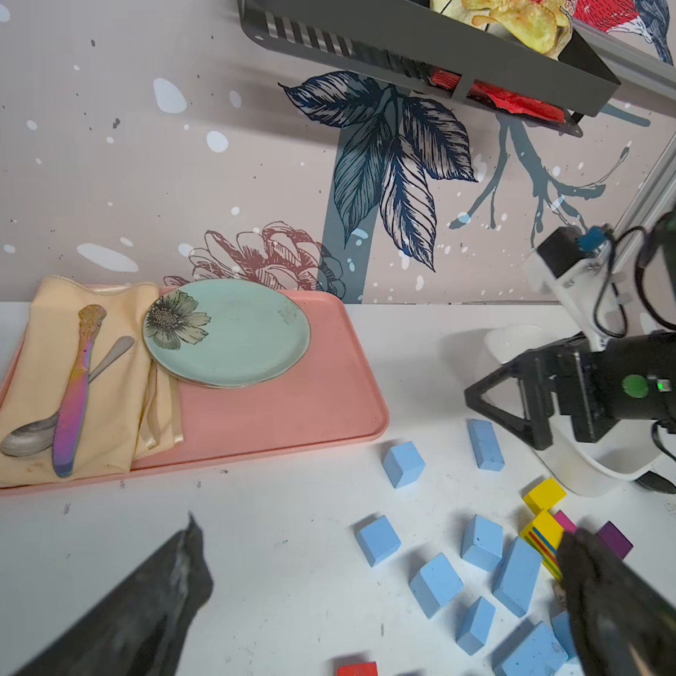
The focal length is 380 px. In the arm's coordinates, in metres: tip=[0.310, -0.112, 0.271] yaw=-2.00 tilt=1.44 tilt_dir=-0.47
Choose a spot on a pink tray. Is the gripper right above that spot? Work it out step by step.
Pink tray: pixel (322, 407)
Going straight down, the gripper lands: below the image
Offset right in the image ≈ -0.003 m
Offset up in the image ≈ 0.277 m
Image right, in the arm's axes = (cos(yaw), sin(yaw)) = (cos(-2.00), sin(-2.00)) = (-0.416, -0.909)
Image up, in the arm's axes = (-sin(yaw), cos(yaw)) = (0.909, -0.416)
Move = offset right * image right + offset up * image up = -0.003 * (-0.416, -0.909) + 0.277 * (0.909, -0.416) = (0.253, -0.113) m
Target = tip + move = (0.310, -0.112) + (0.253, -0.113) = (0.563, -0.225) m
Length of the move = sqrt(0.253^2 + (-0.113)^2) = 0.277 m
Lined up (within 0.02 m)? 0.277 >= 0.02, so no
